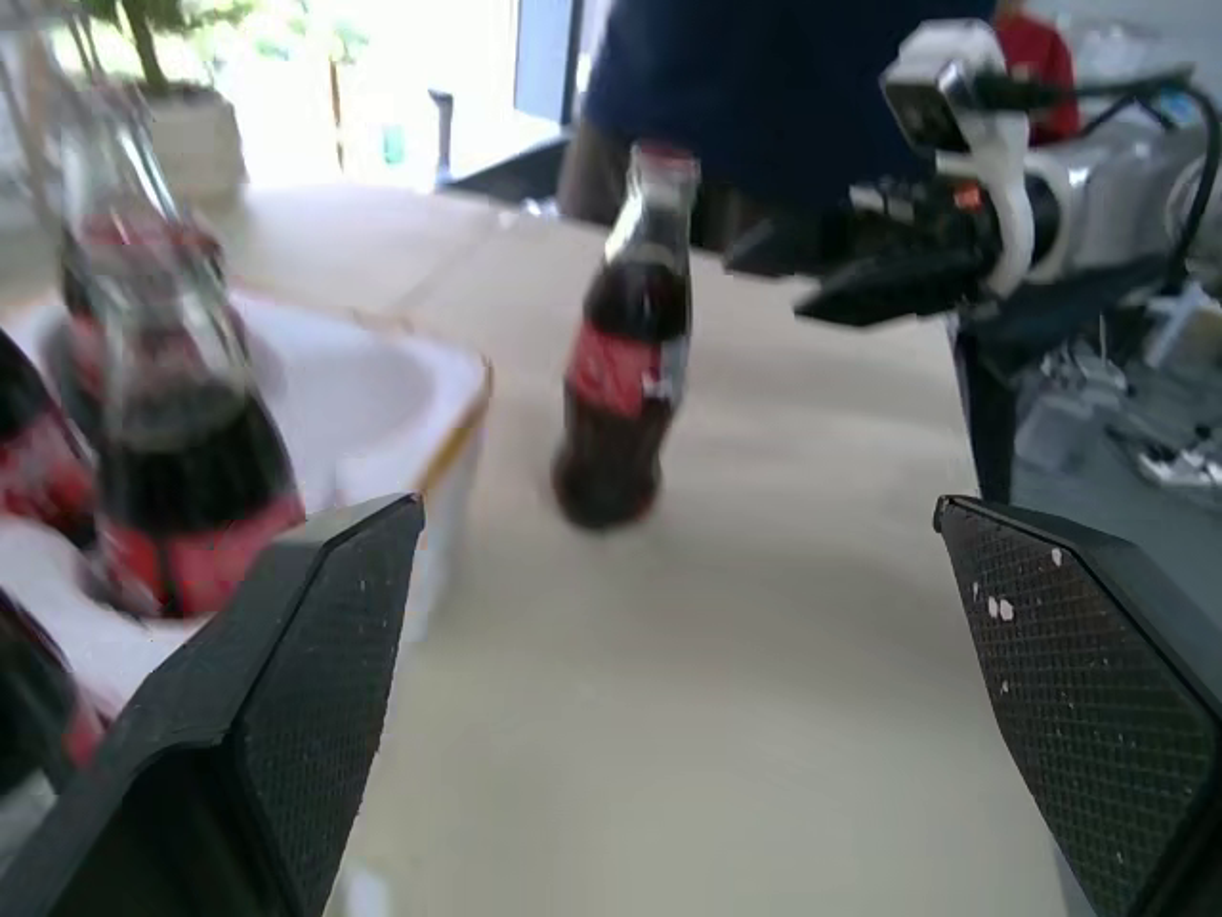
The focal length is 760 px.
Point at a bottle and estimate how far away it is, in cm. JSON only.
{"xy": [625, 373], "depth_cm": 32.3}
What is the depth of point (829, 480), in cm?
43.2
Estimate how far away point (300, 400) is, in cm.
28.3
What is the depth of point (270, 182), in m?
0.690
